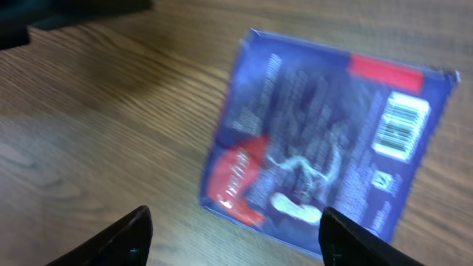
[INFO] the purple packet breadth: 11.2 cm
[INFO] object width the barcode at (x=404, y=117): 2.2 cm
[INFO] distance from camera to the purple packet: 13.3 cm
